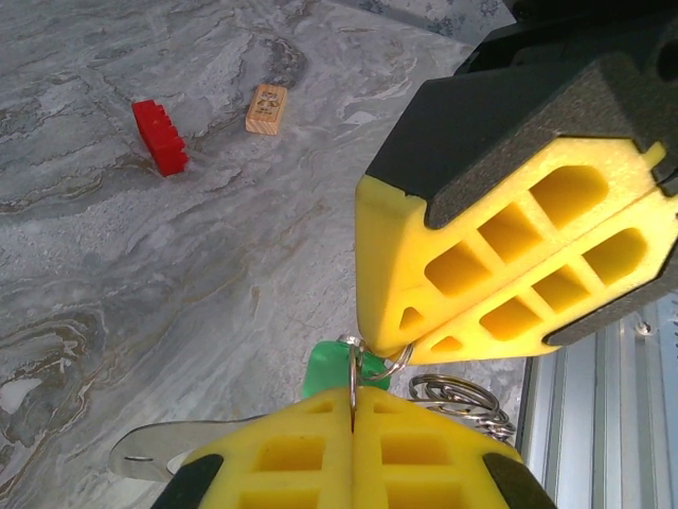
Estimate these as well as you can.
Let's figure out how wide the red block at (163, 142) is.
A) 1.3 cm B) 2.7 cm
B) 2.7 cm
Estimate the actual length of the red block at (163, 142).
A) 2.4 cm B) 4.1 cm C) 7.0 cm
C) 7.0 cm
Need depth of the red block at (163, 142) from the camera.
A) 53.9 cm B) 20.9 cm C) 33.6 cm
C) 33.6 cm
